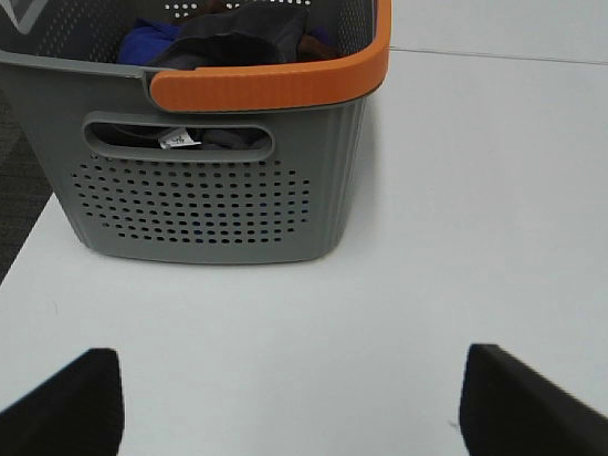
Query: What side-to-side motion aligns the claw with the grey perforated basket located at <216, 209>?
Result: It's 51 millimeters left.
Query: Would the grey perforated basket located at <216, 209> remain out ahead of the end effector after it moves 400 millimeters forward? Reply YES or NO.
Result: NO
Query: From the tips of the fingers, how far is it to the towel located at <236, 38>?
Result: It measures 413 millimeters.
